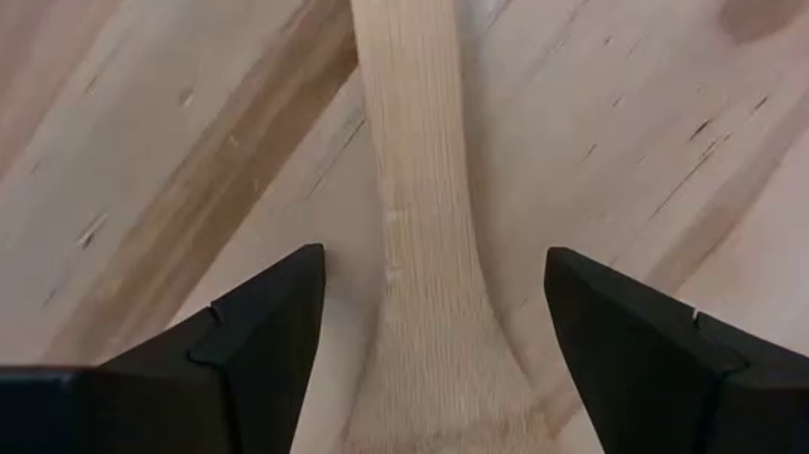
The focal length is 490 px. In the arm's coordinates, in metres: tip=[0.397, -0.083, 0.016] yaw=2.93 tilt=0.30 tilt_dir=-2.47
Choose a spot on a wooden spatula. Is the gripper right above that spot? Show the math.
Wooden spatula: pixel (415, 171)
Where the gripper would land: (432, 272)
Gap right in the image ≈ -0.005 m
Gap up in the image ≈ 0.023 m
Image right, in the arm's axes = (cos(yaw), sin(yaw)) = (cos(2.93), sin(2.93)) = (-0.978, 0.210)
Image up, in the arm's axes = (-sin(yaw), cos(yaw)) = (-0.210, -0.978)
Move = gap right × image right + gap up × image up = -0.005 × (-0.978, 0.210) + 0.023 × (-0.210, -0.978) = (0.000, -0.024) m
New position = tip + move = (0.397, -0.083) + (0.000, -0.024) = (0.397, -0.107) m
Length of the move = √(0.000² + (-0.024)²) = 0.024 m
Lined up (within 0.02 m)? 0.024 ≥ 0.02, so no
